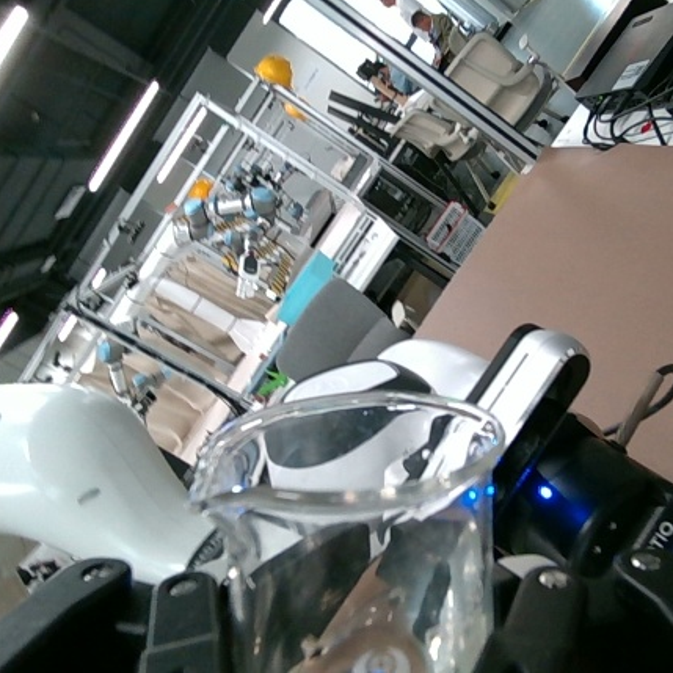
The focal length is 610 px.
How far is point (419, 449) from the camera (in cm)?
13.8
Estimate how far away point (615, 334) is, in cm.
70.8
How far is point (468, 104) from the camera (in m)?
1.253
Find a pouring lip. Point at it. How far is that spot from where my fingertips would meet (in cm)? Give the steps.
Where the fingertips would meet: pixel (385, 520), depth ≈ 16.4 cm
Pouring lip: pixel (413, 493), depth ≈ 9.9 cm
Ahead = object depth - fingertip depth = 9.9 - 16.4 = -6.5 cm
Right of the fingertips ≈ 0.9 cm
Down from the fingertips ≈ -2.8 cm
Total distance = √(ahead² + right² + down²) = √((-6.5)² + 0.9² + (-2.8)²) = 7.1 cm
